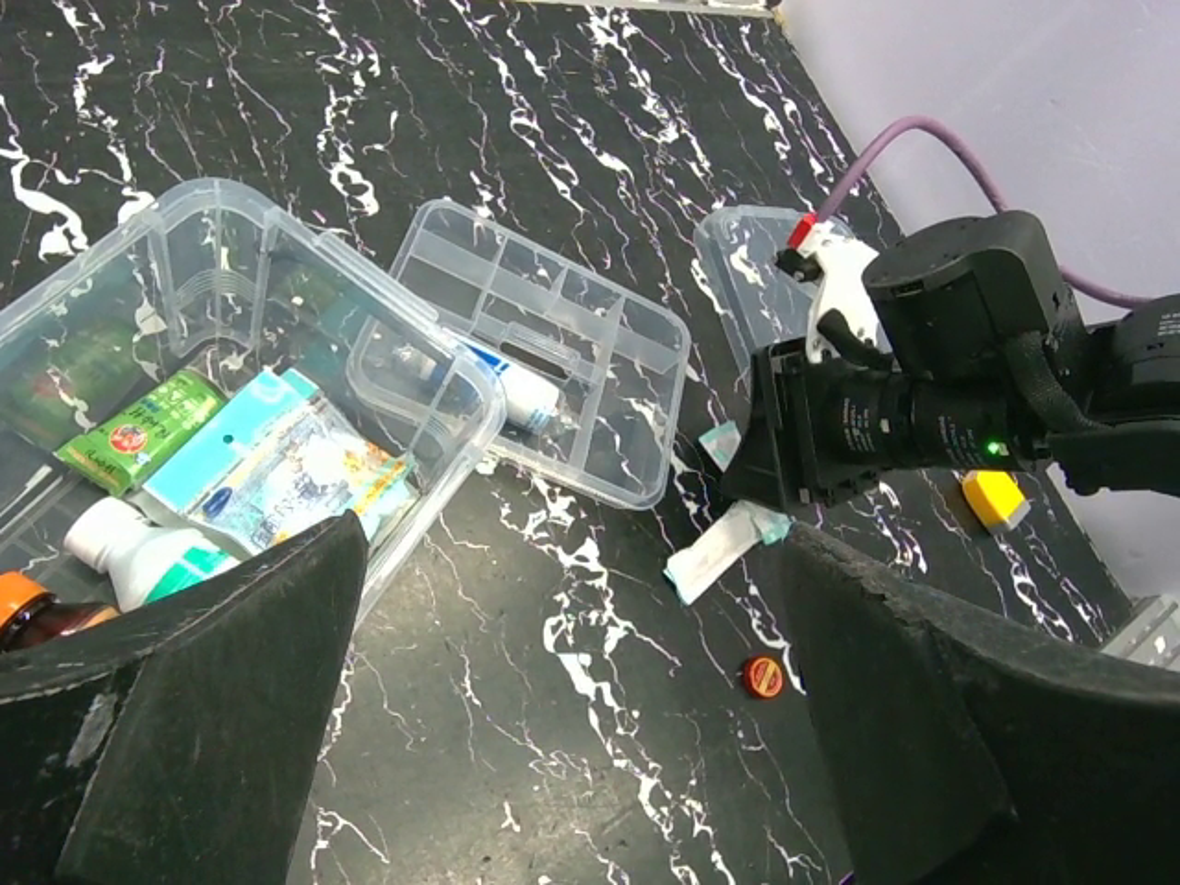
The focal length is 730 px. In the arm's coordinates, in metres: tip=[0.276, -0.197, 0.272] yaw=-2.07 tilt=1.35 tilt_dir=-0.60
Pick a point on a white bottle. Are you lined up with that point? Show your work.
White bottle: at (153, 563)
Where the gripper would land if lowered straight down: (352, 690)
Offset right in the picture ≈ -0.097 m
Offset up in the picture ≈ 0.040 m
Picture right, in the arm's axes = (cos(yaw), sin(yaw)) = (cos(-2.07), sin(-2.07)) = (-0.479, -0.878)
Picture up, in the arm's axes = (-sin(yaw), cos(yaw)) = (0.878, -0.479)
Move = offset right × picture right + offset up × picture up = -0.097 × (-0.479, -0.878) + 0.040 × (0.878, -0.479) = (0.082, 0.066) m
New position = tip + move = (0.276, -0.197) + (0.082, 0.066) = (0.358, -0.131) m
Distance to move = √(0.082² + 0.066²) = 0.105 m
Lined up (within 0.02 m)? 0.105 ≥ 0.02, so no
